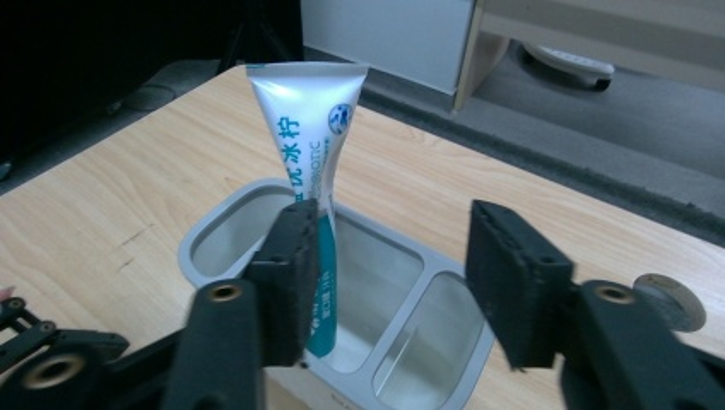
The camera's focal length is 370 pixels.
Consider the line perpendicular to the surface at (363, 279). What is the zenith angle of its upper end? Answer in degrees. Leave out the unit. 84
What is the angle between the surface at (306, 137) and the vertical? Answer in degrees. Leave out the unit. 29
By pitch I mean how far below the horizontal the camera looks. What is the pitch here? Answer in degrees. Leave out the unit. 48
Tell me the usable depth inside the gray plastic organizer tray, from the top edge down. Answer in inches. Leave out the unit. 4
